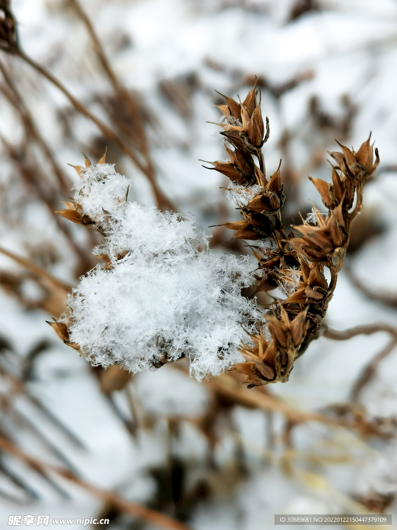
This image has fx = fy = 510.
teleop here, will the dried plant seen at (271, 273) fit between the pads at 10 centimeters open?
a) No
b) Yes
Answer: b
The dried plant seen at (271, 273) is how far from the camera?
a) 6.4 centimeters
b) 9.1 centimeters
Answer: b
